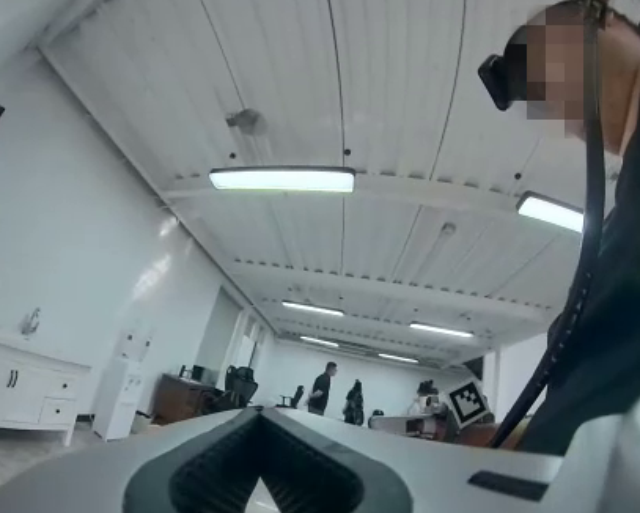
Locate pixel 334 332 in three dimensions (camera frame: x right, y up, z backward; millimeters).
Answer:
(370, -1752, -5401)

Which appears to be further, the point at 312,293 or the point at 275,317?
the point at 275,317

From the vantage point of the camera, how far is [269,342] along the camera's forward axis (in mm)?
5271

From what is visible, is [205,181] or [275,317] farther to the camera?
[275,317]

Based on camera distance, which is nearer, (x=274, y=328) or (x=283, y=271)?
(x=283, y=271)

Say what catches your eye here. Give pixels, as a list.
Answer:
- cabinet (13,383)

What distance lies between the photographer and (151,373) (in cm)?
241.4

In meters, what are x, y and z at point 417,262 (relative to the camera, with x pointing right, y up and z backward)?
(1.292, -0.053, -3.193)

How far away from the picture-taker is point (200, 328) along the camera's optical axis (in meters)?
3.582

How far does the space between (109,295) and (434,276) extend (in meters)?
4.132

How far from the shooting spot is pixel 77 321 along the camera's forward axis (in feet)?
4.724

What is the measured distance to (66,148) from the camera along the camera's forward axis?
129.0 centimetres

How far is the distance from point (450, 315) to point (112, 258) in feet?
17.708

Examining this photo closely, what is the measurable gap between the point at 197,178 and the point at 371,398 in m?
5.656

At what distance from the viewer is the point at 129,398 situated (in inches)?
63.18

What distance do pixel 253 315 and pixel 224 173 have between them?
149.88 inches

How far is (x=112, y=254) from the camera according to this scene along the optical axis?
6.170ft

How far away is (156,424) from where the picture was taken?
2231 mm
